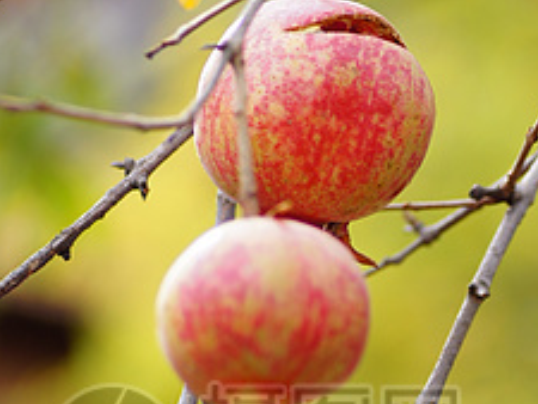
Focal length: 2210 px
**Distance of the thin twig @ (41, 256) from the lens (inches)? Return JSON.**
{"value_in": 27.6}

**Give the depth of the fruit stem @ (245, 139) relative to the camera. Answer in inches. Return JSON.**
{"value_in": 25.0}

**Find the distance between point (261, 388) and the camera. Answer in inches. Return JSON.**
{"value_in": 25.3}

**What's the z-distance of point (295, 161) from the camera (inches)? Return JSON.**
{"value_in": 28.2}

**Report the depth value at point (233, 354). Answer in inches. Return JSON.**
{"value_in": 24.9}

